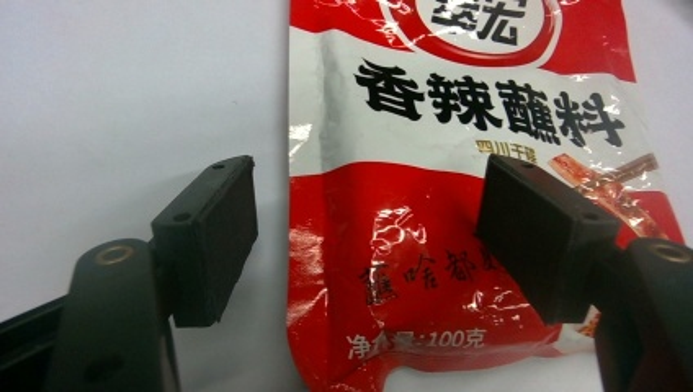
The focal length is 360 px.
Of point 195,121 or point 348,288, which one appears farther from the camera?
point 195,121

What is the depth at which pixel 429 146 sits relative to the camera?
4.53 inches

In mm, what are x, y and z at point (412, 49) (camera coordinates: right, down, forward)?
(26, -58, 139)

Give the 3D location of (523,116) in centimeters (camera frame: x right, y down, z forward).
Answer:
(6.7, -3.0, 13.4)

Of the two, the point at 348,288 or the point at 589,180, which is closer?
the point at 348,288

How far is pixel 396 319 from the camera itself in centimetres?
8.7

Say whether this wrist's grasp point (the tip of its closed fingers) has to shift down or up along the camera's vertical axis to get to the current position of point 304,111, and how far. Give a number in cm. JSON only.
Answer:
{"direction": "up", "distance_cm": 2.4}

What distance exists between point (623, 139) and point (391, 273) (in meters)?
0.12

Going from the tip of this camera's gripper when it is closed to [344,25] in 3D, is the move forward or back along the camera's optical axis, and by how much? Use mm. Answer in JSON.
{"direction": "forward", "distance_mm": 26}

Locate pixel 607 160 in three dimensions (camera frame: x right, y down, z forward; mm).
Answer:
(100, -14, 134)

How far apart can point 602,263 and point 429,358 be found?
0.05 m

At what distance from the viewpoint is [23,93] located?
10.4 centimetres

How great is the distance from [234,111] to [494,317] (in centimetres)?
10.0

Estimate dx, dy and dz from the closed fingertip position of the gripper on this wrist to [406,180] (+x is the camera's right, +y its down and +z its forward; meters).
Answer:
(0.013, 0.000, -0.003)

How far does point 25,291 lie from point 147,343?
0.07 metres

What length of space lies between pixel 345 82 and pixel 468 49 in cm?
6.1

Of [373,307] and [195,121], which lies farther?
[195,121]

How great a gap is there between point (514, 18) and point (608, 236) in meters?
0.13

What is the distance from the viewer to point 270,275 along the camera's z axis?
104mm

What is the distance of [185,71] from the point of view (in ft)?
0.39

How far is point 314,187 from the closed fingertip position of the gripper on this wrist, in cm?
1.5

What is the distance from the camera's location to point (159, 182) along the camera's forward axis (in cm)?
10.4

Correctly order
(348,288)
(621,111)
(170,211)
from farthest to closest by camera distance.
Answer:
(621,111) → (348,288) → (170,211)

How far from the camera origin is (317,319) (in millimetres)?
92

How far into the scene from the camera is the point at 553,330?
96 mm

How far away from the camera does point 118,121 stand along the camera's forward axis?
10.7 cm

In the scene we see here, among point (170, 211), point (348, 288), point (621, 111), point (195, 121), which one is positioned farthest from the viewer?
point (621, 111)
